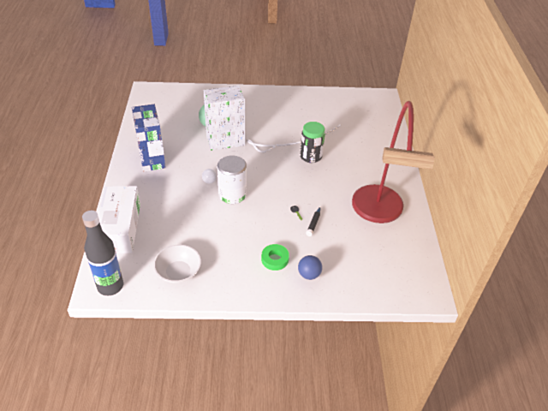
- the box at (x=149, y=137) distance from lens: 1.48 m
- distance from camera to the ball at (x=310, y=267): 1.28 m
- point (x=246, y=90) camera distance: 1.84 m
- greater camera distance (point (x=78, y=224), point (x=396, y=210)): point (x=78, y=224)
